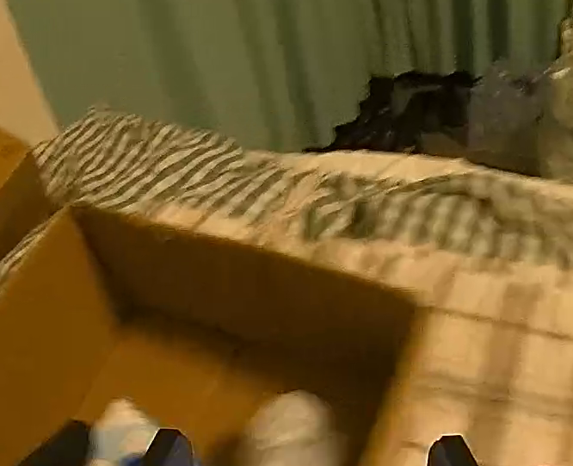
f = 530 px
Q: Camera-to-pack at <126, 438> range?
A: 11.2 inches
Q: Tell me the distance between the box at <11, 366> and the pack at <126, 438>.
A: 3.2 inches
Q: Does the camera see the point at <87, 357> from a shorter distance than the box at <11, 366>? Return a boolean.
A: False
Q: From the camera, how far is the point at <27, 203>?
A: 20.6 inches
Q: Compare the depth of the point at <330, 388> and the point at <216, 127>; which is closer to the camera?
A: The point at <330, 388>
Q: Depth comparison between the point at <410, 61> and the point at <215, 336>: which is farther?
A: The point at <410, 61>
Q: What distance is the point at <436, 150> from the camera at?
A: 67.3 inches
